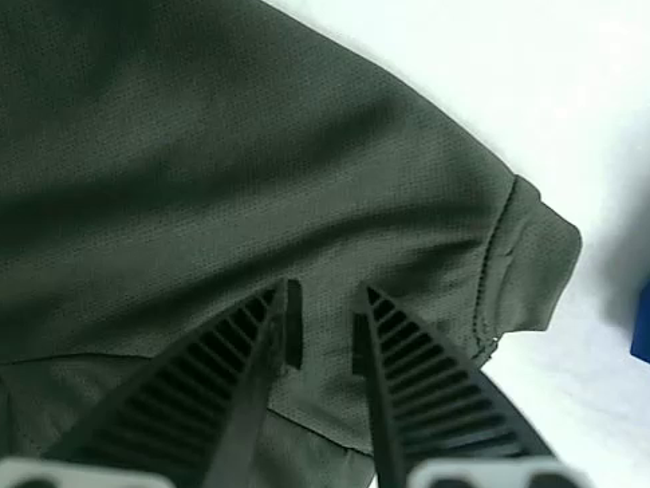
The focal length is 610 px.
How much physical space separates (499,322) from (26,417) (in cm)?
17.0

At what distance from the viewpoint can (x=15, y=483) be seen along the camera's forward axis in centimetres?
7.6

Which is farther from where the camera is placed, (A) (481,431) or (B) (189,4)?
(B) (189,4)

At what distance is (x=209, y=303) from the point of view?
0.694ft

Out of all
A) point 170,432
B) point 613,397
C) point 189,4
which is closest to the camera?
point 170,432

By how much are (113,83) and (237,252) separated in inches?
2.70

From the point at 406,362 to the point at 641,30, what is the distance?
158 mm

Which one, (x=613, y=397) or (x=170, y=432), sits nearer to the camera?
(x=170, y=432)

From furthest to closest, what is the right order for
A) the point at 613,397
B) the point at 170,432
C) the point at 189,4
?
the point at 613,397 → the point at 189,4 → the point at 170,432

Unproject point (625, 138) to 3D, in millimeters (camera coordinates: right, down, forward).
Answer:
(102, -36, 208)

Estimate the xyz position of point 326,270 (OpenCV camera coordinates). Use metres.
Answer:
(0.000, 0.009, 0.211)

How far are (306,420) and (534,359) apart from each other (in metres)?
0.085

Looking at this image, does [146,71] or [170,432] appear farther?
[146,71]

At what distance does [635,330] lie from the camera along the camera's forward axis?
211 millimetres

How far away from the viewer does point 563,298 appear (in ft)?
0.721

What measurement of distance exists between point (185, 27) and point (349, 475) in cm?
16.8

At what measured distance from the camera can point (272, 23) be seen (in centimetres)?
19.1

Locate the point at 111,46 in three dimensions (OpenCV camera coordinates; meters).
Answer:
(-0.068, -0.063, 0.190)

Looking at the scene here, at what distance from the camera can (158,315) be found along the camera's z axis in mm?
212

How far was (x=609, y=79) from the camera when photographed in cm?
20.2

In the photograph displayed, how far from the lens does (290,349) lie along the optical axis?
0.424ft

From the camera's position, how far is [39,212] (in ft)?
0.661

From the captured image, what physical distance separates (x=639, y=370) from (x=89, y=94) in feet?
0.706
